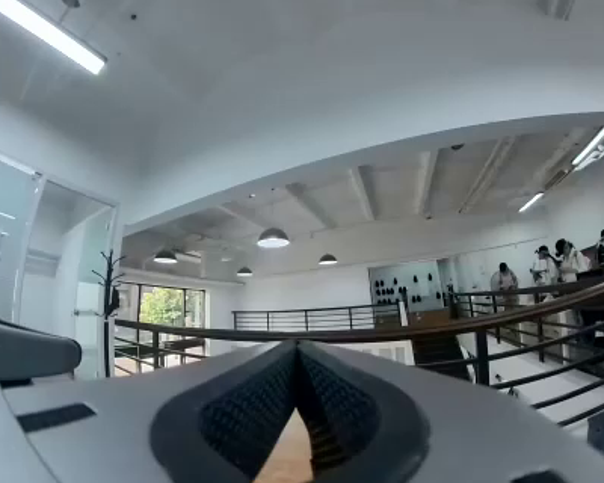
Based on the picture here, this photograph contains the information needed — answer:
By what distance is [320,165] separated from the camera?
1.735 metres

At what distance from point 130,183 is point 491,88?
13.688 feet

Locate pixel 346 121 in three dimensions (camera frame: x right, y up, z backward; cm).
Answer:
(35.6, 95.5, -167.0)

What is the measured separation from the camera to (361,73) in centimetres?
173.2

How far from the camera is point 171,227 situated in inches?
242.72

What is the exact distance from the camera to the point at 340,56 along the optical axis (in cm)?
188.2

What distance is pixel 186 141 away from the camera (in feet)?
8.369

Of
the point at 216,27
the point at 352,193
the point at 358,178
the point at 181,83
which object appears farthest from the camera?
the point at 352,193

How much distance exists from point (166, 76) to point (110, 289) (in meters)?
2.691

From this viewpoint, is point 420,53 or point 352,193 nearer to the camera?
point 420,53

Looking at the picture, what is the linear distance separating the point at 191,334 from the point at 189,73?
9.828 ft

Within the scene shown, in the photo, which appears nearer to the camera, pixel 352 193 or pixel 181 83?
pixel 181 83

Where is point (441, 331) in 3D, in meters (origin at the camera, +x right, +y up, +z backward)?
(0.802, -0.523, -1.156)

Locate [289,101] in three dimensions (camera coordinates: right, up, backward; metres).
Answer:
(-0.123, 1.343, -1.983)

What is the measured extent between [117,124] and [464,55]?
13.937 ft

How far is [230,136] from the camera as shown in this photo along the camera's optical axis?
2.203 metres

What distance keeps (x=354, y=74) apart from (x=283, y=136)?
87.8cm

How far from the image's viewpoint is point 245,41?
2.042 metres

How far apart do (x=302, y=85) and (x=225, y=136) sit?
95.8cm

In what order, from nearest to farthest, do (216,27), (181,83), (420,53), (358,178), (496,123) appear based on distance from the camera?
(496,123) → (420,53) → (216,27) → (181,83) → (358,178)

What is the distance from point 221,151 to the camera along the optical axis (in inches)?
86.24

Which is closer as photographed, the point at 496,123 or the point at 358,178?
the point at 496,123

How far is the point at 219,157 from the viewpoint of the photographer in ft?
7.140
